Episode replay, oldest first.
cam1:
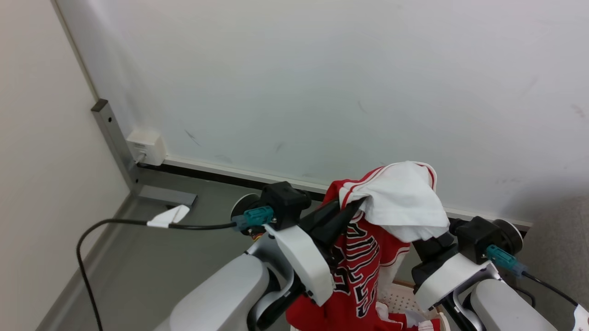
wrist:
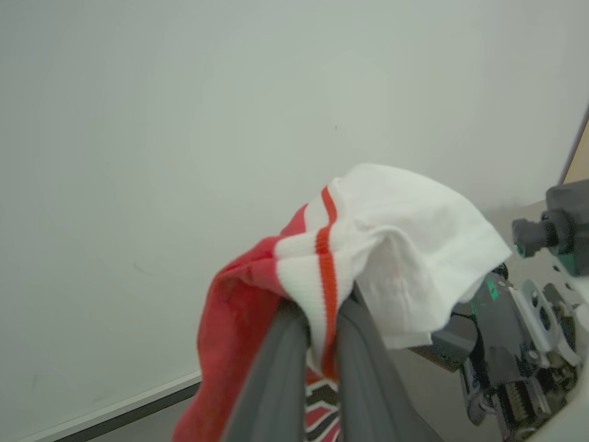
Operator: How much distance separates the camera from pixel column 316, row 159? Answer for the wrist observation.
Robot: 63.7 centimeters.
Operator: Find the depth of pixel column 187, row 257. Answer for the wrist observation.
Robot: 57.4 centimeters.
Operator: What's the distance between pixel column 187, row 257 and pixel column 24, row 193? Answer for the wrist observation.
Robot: 25.3 centimeters.
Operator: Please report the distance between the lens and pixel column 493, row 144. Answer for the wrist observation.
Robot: 94.0 centimeters.
